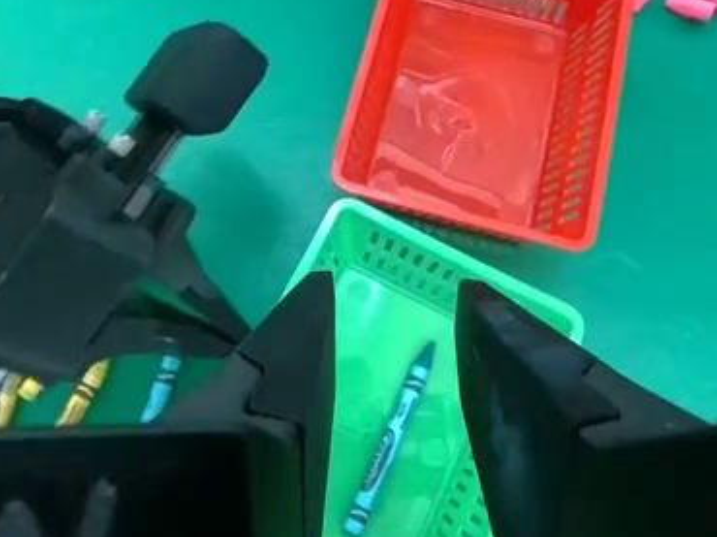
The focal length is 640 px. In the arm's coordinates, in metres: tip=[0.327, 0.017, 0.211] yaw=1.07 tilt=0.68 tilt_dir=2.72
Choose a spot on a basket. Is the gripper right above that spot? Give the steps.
Basket: pixel (373, 268)
Going straight down, the gripper lands at: (386, 372)
Gap right in the picture: about -0.006 m
Gap up in the picture: about 0.048 m
Picture right, in the arm's axes = (cos(yaw), sin(yaw)) = (cos(1.07), sin(1.07)) = (0.480, 0.877)
Picture up, in the arm's axes = (-sin(yaw), cos(yaw)) = (-0.877, 0.480)
Move = gap right * picture right + gap up * picture up = -0.006 * (0.480, 0.877) + 0.048 * (-0.877, 0.480) = (-0.045, 0.018) m
Target = tip + move = (0.327, 0.017) + (-0.045, 0.018) = (0.282, 0.035) m
Length of the move = sqrt((-0.045)^2 + 0.018^2) = 0.048 m
Lined up (within 0.02 m)? 0.048 >= 0.02, so no
